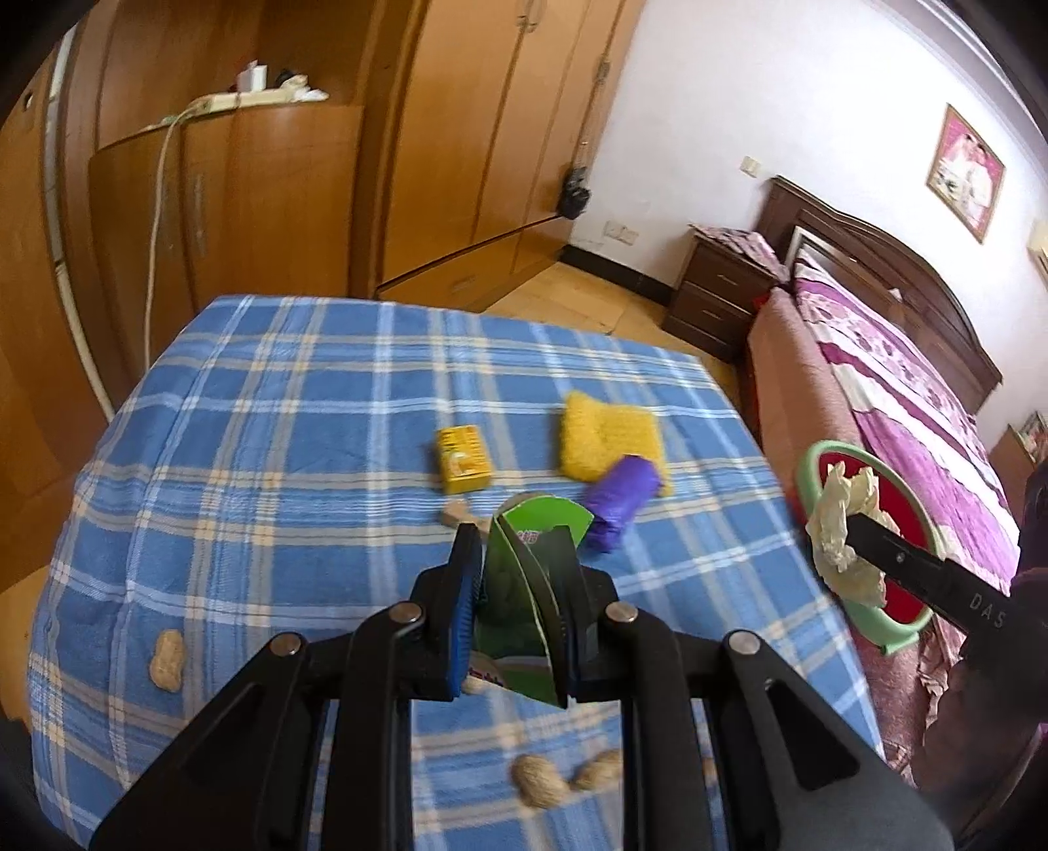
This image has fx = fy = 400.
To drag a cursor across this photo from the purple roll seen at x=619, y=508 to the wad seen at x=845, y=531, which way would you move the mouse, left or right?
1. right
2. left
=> 1.
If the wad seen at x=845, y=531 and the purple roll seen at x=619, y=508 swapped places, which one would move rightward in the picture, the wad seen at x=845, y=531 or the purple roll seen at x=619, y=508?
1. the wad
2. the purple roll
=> 2.
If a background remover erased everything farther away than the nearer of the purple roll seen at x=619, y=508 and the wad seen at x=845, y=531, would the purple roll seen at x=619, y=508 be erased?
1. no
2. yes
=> 2.
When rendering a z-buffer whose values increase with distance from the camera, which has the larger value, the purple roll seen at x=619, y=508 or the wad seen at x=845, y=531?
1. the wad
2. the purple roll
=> 2.
